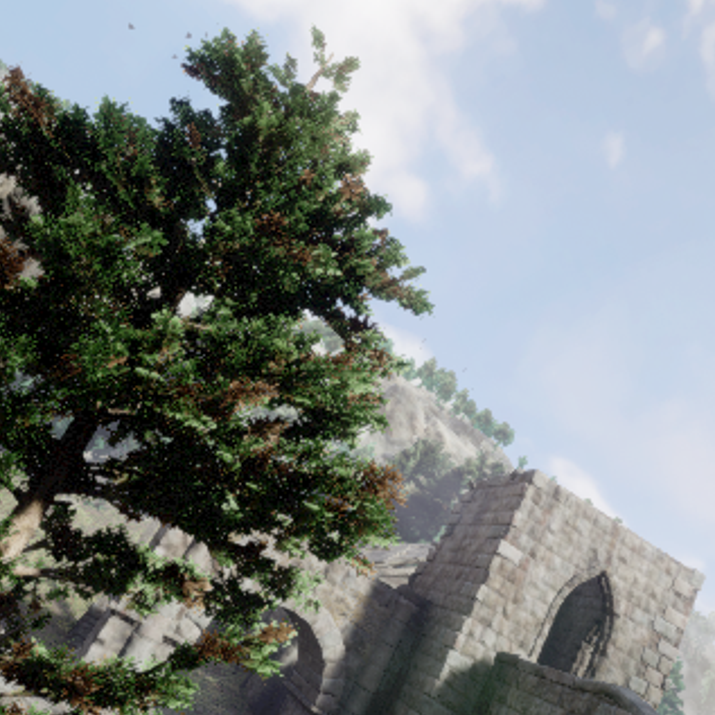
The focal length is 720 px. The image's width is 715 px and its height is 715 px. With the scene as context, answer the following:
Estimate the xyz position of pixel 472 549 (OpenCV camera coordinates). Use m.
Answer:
(3.28, 5.36, 19.63)

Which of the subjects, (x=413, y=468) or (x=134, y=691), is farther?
(x=413, y=468)

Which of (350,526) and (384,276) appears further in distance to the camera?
(384,276)

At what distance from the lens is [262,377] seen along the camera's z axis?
589 centimetres

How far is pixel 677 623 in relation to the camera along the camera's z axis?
18787 mm

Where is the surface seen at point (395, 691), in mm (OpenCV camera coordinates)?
(1107, 8855, 18847)

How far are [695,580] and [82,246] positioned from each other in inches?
769

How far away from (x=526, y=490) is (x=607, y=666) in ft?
16.4

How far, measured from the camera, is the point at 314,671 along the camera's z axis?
63.9 ft

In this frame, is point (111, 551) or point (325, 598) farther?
point (325, 598)

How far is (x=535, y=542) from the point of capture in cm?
1838

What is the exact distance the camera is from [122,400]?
21.1 feet

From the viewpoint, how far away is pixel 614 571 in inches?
738

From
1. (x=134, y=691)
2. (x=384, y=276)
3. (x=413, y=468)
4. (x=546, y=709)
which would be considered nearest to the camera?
(x=134, y=691)

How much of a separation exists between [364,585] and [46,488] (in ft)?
46.0

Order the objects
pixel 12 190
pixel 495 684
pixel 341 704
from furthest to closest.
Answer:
pixel 341 704 → pixel 495 684 → pixel 12 190

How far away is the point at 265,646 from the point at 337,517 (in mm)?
1353

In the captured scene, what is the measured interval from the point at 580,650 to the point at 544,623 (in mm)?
5362

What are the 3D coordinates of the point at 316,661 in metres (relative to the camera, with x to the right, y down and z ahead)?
(-0.98, 8.21, 19.38)

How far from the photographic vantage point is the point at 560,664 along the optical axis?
22.6 metres

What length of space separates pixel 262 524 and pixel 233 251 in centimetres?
271

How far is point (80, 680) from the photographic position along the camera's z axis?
5689 mm

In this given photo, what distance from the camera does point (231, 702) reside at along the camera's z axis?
1018 inches
